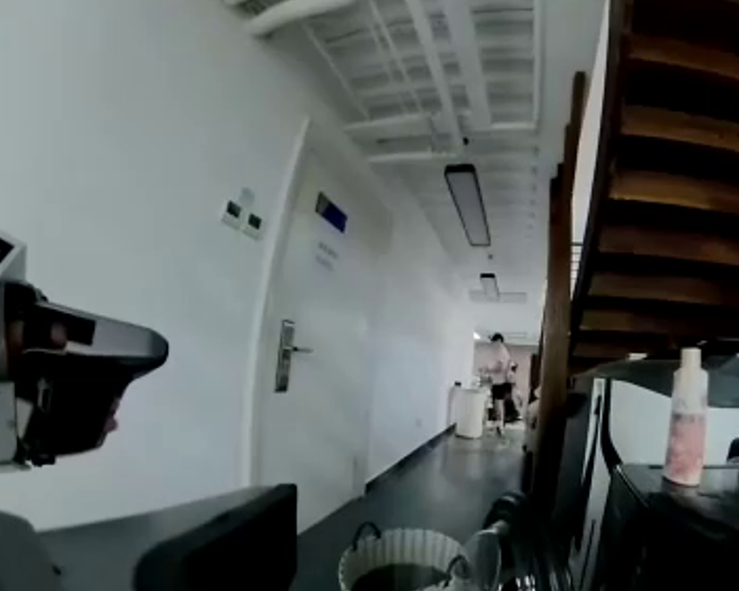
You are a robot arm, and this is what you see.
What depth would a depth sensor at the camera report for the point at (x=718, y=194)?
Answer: 0.79 meters.
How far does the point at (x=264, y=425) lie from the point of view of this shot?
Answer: 1.34 meters.
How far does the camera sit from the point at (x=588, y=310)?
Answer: 1.48 meters.
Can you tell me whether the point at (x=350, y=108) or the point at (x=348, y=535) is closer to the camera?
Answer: The point at (x=348, y=535).
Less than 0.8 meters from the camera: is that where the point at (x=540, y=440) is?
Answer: No.
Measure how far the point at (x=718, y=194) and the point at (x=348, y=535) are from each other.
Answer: 2.45 meters.
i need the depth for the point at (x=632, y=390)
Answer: 0.59 meters.
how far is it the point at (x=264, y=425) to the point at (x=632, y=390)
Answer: 1.39 meters.
